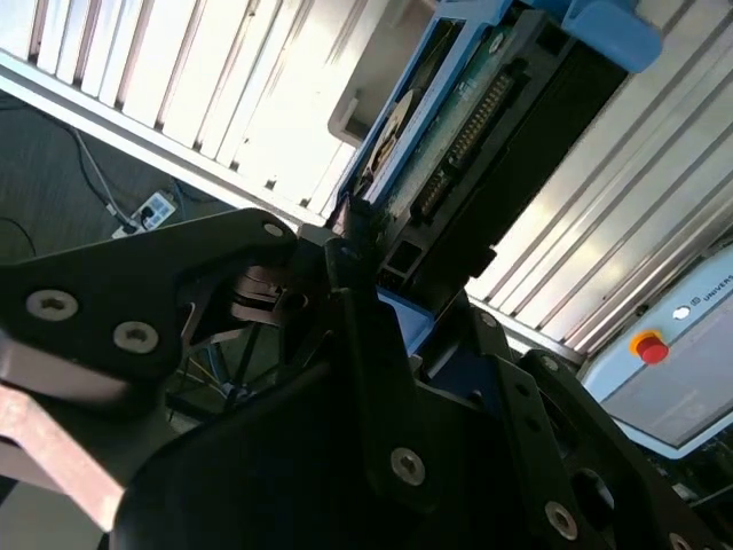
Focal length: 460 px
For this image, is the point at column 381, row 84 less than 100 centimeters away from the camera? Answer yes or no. Yes
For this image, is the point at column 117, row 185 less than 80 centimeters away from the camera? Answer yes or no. No
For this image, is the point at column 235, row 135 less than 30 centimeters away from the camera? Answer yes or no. No
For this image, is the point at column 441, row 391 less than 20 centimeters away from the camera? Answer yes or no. Yes
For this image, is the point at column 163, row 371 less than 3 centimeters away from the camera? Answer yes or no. No
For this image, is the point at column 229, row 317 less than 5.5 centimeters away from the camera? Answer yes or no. No
